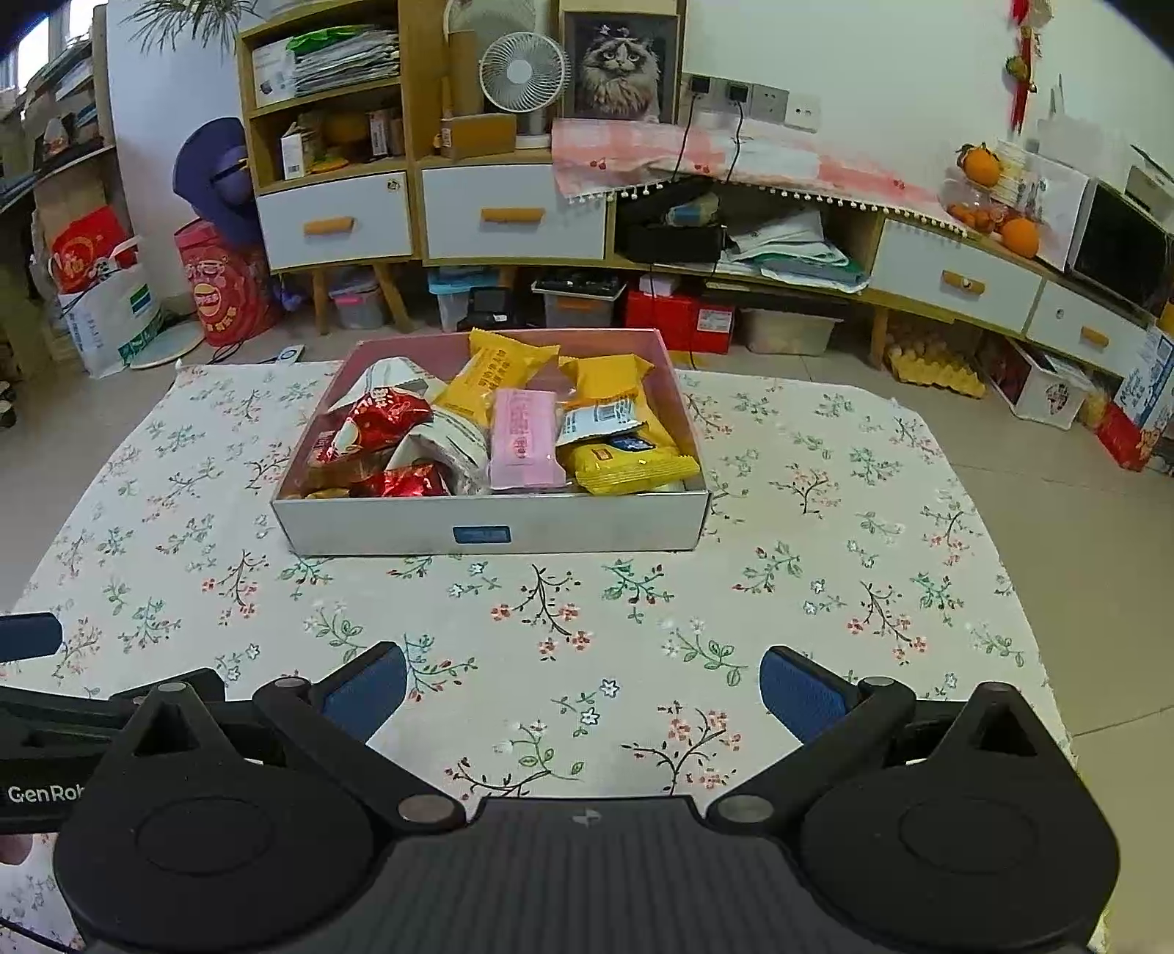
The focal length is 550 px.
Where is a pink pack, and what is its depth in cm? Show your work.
Location: (523, 415)
Edge pixels: (491, 439), (555, 439)
Size in the image = 555 - 491 = 64 px
True size ≈ 3.5 cm
Depth = focal length × true size / size in the image = 550 × 3.5 / 64 = 30.1 cm
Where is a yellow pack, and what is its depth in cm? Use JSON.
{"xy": [503, 362], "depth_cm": 36.9}
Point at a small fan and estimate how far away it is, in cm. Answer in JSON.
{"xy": [523, 67], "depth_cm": 79.1}
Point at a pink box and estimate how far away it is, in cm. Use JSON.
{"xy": [503, 521], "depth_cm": 29.1}
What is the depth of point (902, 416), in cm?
44.0
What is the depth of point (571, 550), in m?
0.311
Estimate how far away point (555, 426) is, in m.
0.302
